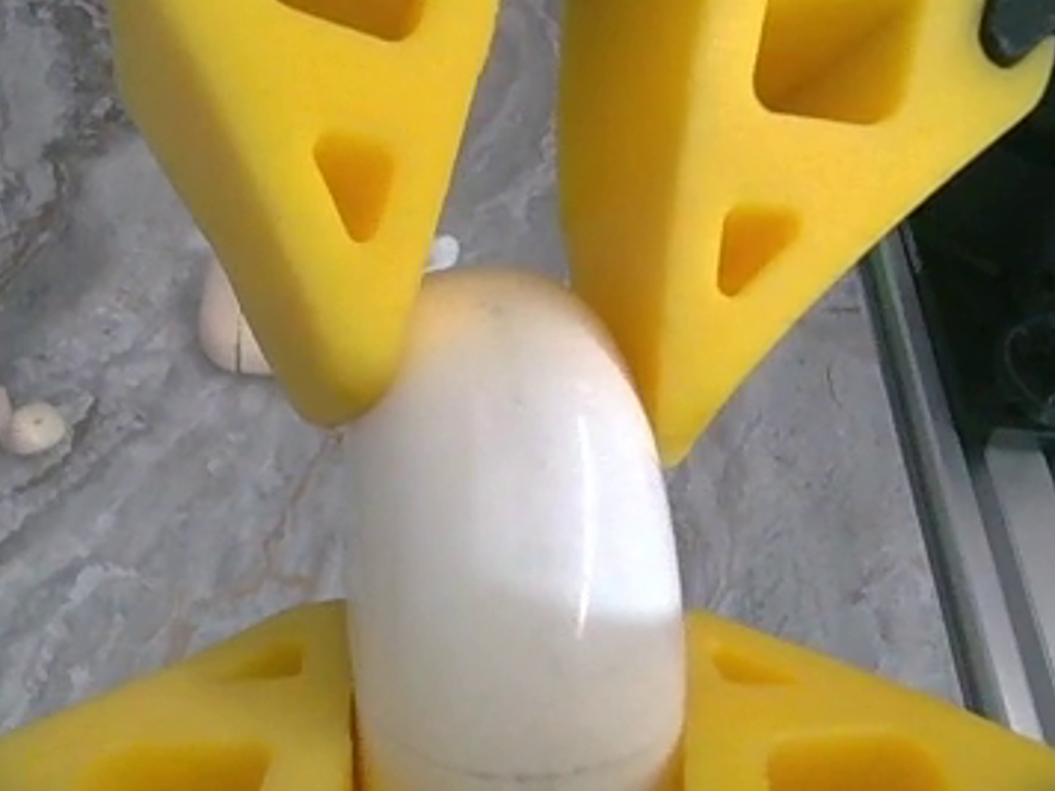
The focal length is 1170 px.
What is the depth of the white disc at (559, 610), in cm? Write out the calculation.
Real size ≈ 2.0 cm
Endpoints: (348, 614), (682, 608)
Size in pixels = √((682 - 348)² + (614 - 608)²) = 334 px
Depth = focal length × real size / size in pixels = 1170 × 2.0 / 334 = 7.0 cm
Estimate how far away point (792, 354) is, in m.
0.42
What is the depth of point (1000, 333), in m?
0.42
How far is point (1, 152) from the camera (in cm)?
44.8
